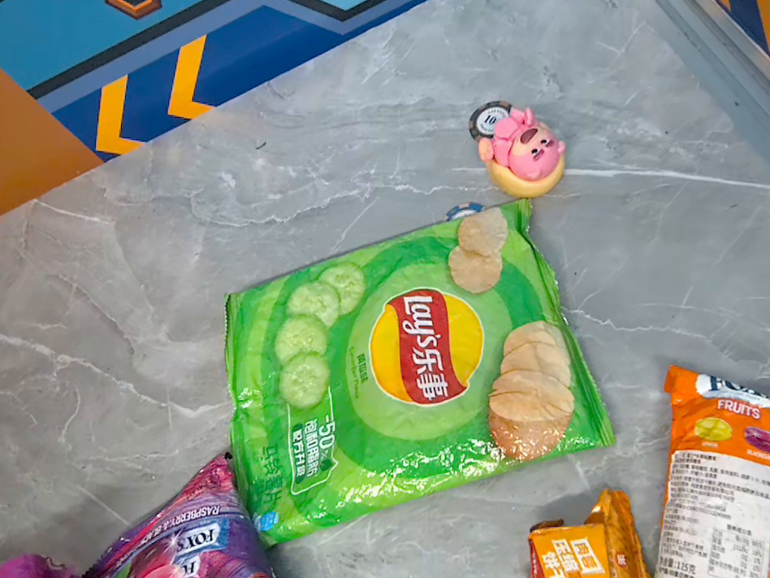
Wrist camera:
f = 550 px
Q: Out of the purple packet at column 191, row 555 and the pink toy, which is closer in?
A: Looks like the purple packet.
Q: Looking at the pink toy, how wide is it?
A: Close to 4.8 cm.
Q: Please work out how wide the green packet at column 408, row 372 is.
A: Something like 23.1 cm.
